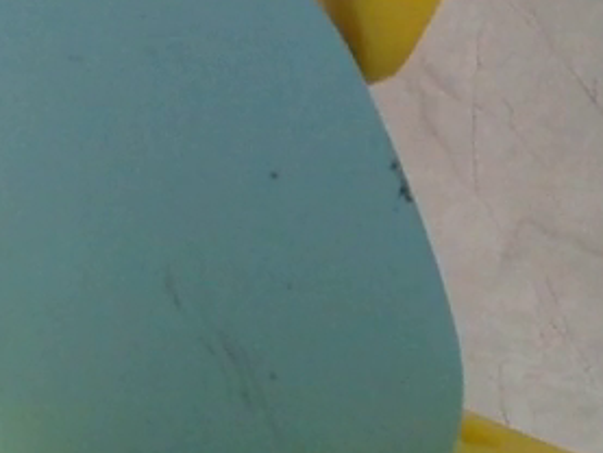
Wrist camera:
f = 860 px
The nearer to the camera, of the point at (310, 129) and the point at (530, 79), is the point at (310, 129).
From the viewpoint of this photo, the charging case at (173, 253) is 65 millimeters away.
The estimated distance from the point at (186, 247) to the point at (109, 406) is 14 millimeters.
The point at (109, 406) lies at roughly 67 millimeters from the camera.
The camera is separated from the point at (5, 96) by 62 millimeters.
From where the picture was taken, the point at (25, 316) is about 65 millimeters away.
